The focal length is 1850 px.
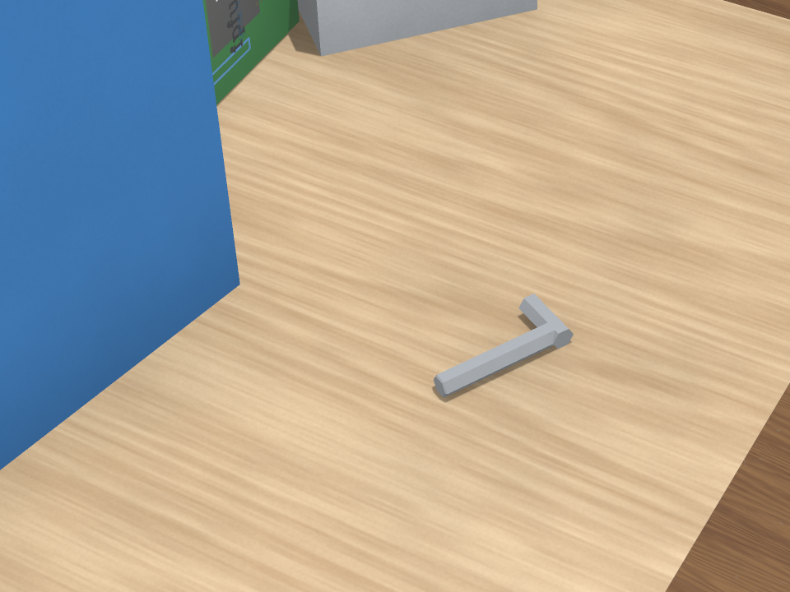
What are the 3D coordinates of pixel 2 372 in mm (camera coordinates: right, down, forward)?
(-88, 17, 417)

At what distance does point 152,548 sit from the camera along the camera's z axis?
1.357 ft

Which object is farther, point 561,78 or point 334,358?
point 561,78

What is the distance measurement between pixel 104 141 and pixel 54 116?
1.8 cm

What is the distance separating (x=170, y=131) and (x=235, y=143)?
0.298 feet

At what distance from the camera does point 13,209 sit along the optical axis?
0.40 meters

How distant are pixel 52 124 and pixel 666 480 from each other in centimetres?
15.8

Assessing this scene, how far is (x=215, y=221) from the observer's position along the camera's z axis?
454 mm

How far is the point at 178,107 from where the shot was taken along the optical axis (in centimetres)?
42.4

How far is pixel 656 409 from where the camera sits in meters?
0.44

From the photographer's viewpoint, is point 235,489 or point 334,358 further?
point 334,358

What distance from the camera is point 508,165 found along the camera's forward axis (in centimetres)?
50.4

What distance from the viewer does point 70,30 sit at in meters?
0.39

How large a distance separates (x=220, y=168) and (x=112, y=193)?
0.04 metres

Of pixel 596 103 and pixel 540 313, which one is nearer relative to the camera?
pixel 540 313

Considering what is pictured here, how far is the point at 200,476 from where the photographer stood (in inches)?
16.86

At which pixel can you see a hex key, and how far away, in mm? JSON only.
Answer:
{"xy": [509, 349], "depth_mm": 447}

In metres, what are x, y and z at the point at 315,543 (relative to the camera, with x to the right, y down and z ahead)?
(-0.018, 0.055, 0.413)
